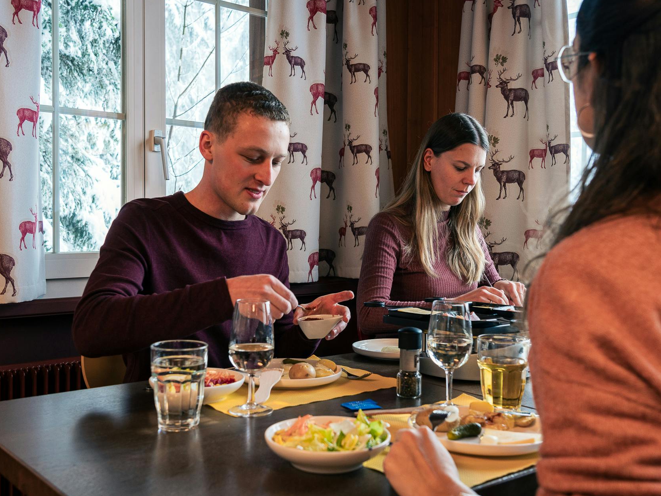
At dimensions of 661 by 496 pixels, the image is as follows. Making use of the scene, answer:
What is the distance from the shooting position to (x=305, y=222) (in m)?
2.98

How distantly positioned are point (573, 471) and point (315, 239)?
2446mm

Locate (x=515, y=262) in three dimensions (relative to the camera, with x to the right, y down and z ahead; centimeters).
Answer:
(89, 7, 314)

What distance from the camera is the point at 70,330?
2423 millimetres

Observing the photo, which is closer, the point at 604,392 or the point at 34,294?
the point at 604,392

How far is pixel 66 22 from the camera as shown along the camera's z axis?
247 cm

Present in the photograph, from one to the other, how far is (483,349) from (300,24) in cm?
216

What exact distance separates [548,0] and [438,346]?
7.50 feet

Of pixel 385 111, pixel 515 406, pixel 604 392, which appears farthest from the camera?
pixel 385 111

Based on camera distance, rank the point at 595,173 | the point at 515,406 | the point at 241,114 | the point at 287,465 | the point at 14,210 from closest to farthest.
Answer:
the point at 595,173, the point at 287,465, the point at 515,406, the point at 241,114, the point at 14,210

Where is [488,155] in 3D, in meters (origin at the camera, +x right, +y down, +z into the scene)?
(0.76, -0.44, 3.13)

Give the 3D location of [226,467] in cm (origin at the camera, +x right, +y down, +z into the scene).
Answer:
(-15, 31, 92)

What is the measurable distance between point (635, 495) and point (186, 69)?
102 inches

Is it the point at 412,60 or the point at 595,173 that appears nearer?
the point at 595,173

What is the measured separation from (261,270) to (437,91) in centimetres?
198

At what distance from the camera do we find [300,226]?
9.74ft

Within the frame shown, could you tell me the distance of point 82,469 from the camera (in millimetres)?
908

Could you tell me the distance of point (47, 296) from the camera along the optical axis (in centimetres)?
240

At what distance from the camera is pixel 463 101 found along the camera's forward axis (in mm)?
3281

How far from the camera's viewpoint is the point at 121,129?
8.65 feet

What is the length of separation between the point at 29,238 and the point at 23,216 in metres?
0.08

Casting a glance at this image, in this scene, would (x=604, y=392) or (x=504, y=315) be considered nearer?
(x=604, y=392)

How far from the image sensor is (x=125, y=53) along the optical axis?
2626 mm
